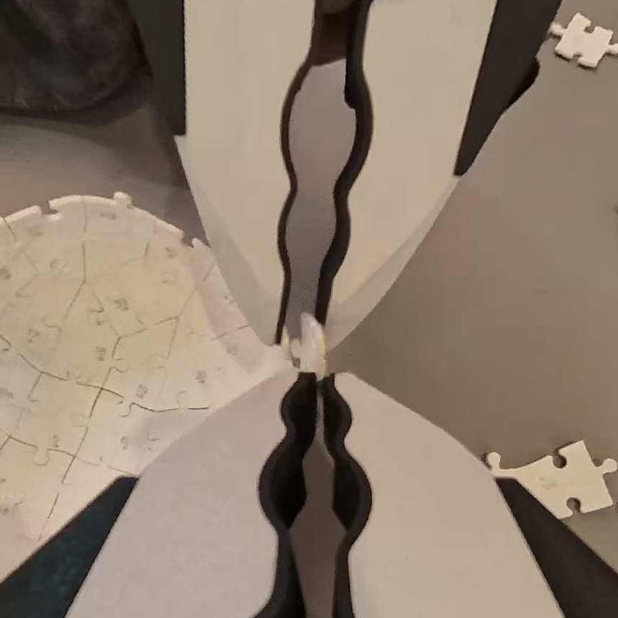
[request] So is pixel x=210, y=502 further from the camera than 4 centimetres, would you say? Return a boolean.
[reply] true
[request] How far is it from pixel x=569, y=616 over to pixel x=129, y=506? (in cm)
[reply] 6.3 centimetres
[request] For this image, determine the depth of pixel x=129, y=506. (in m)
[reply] 0.084 metres
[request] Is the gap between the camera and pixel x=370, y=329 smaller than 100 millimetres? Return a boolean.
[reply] false
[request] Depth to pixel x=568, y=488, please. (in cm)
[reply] 22.4 centimetres
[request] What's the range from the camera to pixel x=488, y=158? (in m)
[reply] 0.317 metres
